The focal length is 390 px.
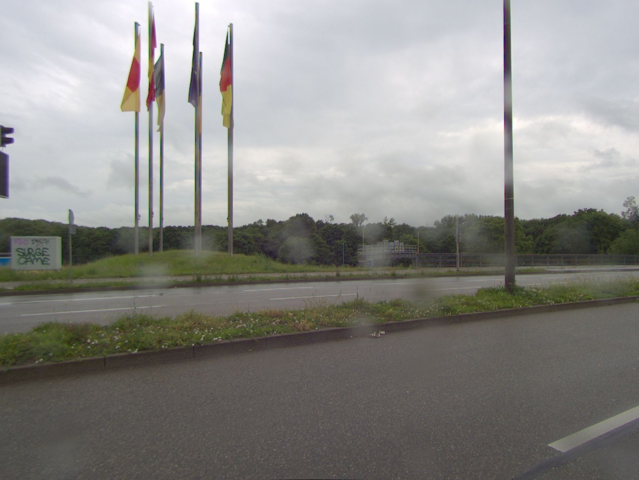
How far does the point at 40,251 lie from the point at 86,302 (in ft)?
42.8

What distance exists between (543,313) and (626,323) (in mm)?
1367

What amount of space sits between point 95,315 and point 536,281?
35.8 ft

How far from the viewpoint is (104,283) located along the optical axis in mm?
15951

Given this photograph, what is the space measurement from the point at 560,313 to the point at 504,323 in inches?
78.4

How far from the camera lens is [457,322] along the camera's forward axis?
730 centimetres

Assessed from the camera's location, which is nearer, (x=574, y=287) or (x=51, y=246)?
(x=574, y=287)

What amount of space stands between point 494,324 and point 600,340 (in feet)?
5.07

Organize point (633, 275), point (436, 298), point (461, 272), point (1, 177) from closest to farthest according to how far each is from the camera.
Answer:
point (436, 298), point (633, 275), point (1, 177), point (461, 272)

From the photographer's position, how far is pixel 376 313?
6.87 meters

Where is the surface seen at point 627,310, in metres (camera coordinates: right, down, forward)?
(6.81, 1.49, 8.71)

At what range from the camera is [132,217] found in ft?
107

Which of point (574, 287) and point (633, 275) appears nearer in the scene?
point (574, 287)

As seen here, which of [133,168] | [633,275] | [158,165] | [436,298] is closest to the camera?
[436,298]

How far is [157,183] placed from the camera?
1424 inches

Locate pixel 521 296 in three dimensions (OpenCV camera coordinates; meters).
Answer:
(4.61, 1.24, 9.00)

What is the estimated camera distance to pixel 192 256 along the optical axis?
1124 inches

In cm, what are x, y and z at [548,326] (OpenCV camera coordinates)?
(404, 146, 692)

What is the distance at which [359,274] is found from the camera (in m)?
21.5

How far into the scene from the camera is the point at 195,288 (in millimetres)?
17549

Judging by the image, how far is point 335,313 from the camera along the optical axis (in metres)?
6.78

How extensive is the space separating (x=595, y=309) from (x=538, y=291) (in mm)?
1178
